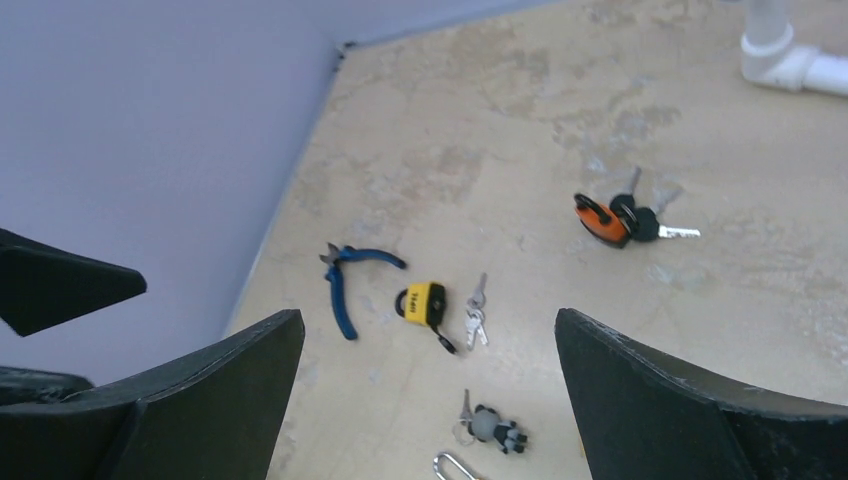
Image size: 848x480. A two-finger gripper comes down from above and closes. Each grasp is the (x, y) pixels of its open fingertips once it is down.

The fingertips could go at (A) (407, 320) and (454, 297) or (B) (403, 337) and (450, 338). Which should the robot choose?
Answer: A

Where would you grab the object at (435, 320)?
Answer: [[403, 299], [462, 302]]

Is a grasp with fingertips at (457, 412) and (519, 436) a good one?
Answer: No

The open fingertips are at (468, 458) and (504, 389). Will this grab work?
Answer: Yes

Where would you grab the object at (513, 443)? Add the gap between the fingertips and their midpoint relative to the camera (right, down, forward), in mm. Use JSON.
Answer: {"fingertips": [[459, 417], [541, 446]], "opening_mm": 87, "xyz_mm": [61, 171, 400]}

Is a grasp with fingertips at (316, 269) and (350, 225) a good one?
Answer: No

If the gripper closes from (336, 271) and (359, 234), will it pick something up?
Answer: No

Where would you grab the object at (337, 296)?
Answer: [[355, 270], [367, 244]]

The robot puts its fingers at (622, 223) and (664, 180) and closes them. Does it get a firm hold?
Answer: No

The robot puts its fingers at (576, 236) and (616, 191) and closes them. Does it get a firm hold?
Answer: Yes

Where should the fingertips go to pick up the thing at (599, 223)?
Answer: [[583, 232], [610, 197]]

